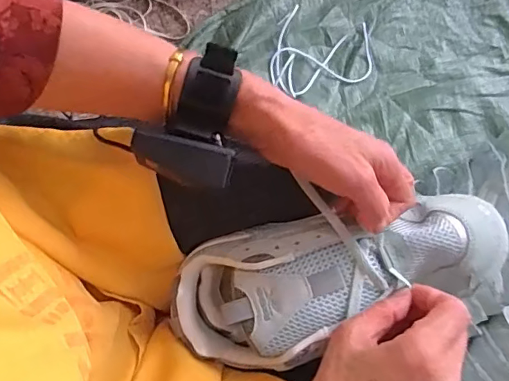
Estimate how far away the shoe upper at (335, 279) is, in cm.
37.8
